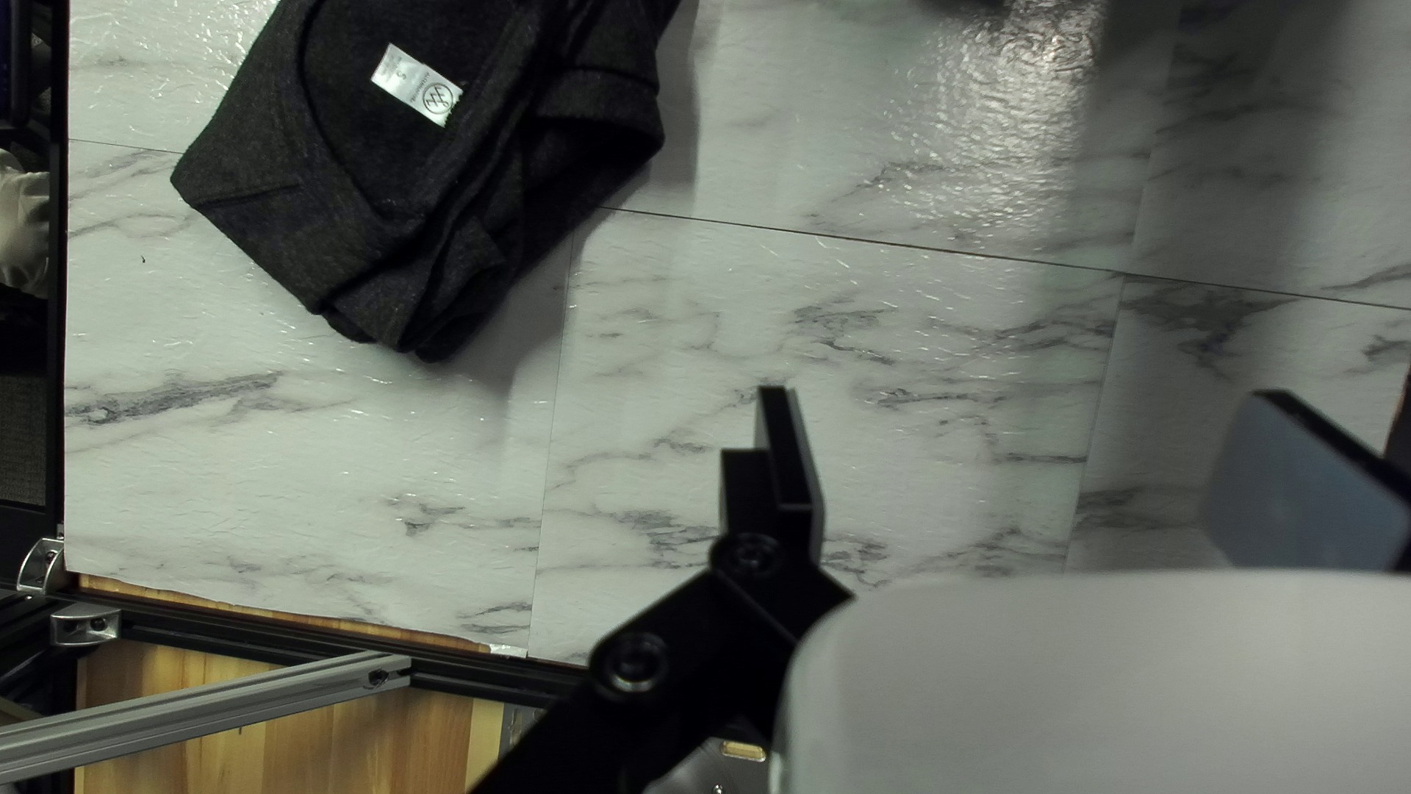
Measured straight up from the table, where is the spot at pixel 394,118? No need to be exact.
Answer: 6 centimeters
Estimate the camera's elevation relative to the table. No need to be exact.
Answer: 45 centimeters
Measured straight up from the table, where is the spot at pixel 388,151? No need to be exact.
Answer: 6 centimeters
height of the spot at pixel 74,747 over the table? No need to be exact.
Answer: 13 centimeters
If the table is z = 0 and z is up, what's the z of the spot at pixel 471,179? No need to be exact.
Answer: 6 centimeters
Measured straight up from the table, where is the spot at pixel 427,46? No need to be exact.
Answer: 7 centimeters
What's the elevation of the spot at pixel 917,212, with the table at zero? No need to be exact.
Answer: 0 centimeters
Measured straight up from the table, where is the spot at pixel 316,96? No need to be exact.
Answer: 6 centimeters
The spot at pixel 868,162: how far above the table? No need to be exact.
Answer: 0 centimeters
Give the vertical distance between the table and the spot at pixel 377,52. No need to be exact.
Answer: 6 centimeters
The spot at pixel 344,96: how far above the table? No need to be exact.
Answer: 6 centimeters
